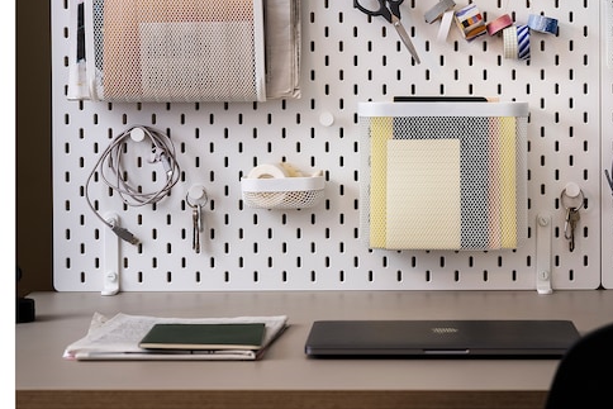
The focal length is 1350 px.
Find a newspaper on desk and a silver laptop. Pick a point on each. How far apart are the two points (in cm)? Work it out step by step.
Newspaper on desk: pixel (134, 328), depth ~ 167.5 cm
Silver laptop: pixel (440, 338), depth ~ 161.7 cm
Offset across the image ~ 37.6 cm
Depth offset = 167.5 - 161.7 = 5.8 cm
Total distance = sqrt(offset across the image**2 + depth offset**2) = sqrt(37.6**2 + 5.8**2) = 38.0 cm
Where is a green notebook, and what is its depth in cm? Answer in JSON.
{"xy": [204, 336], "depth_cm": 161.4}
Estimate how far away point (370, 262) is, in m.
1.907
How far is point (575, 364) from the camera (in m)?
1.264
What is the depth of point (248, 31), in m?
1.842
